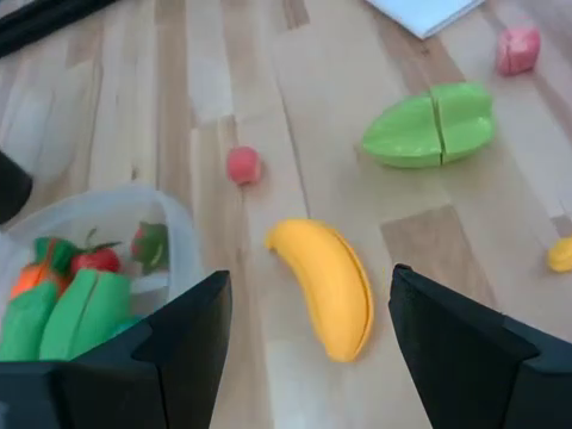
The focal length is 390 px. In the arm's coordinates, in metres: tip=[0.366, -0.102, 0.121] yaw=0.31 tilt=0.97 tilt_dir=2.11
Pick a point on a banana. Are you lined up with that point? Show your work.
Banana: pixel (327, 284)
Where the gripper would land if lowered vertically: (364, 374)
Error right in the picture ≈ -0.010 m
Error up in the picture ≈ 0.041 m
Picture right, in the arm's axes = (cos(yaw), sin(yaw)) = (cos(0.31), sin(0.31)) = (0.952, 0.305)
Picture up, in the arm's axes = (-sin(yaw), cos(yaw)) = (-0.305, 0.952)
Move = error right × picture right + error up × picture up = -0.010 × (0.952, 0.305) + 0.041 × (-0.305, 0.952) = (-0.022, 0.036) m
Target = tip + move = (0.366, -0.102) + (-0.022, 0.036) = (0.344, -0.066) m
Distance to move = √((-0.022)² + 0.036²) = 0.042 m
Lined up (within 0.02 m)? 0.042 ≥ 0.02, so no
